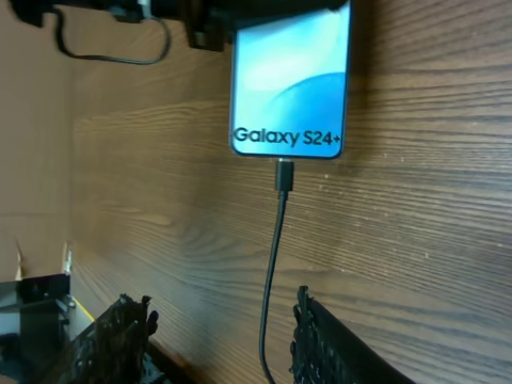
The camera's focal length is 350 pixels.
the phone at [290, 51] left-right relation to gripper: right
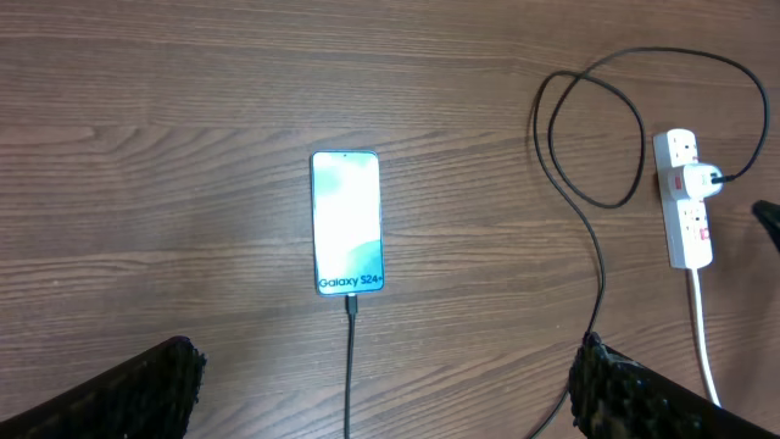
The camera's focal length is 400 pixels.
the phone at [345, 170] left-right relation to gripper: left
